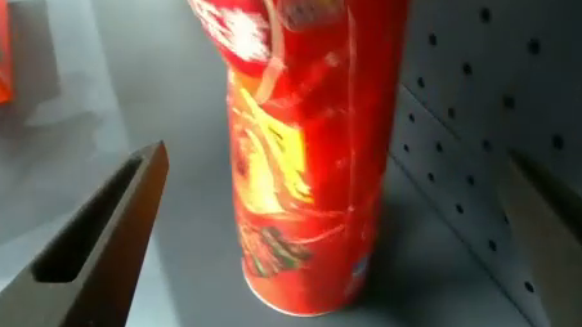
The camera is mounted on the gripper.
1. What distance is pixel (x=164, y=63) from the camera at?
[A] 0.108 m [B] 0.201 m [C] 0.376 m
[C] 0.376 m
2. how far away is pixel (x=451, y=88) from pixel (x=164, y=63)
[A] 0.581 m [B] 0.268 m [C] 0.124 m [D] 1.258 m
[B] 0.268 m
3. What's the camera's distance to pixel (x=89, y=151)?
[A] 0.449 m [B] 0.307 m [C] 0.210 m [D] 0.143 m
[B] 0.307 m
